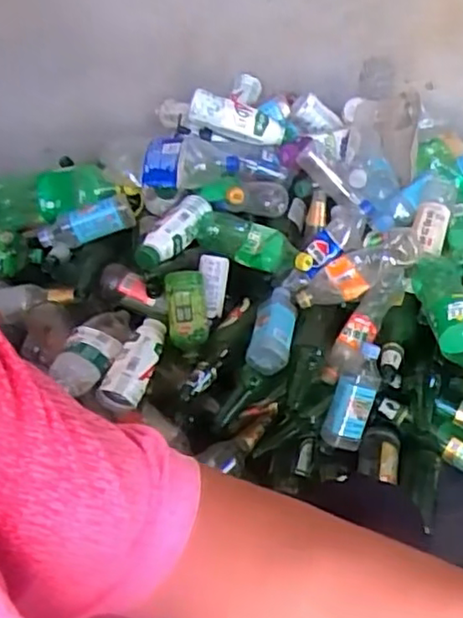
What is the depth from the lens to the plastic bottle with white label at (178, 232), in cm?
115.2
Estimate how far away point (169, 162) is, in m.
1.15
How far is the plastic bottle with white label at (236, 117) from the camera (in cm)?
122.8
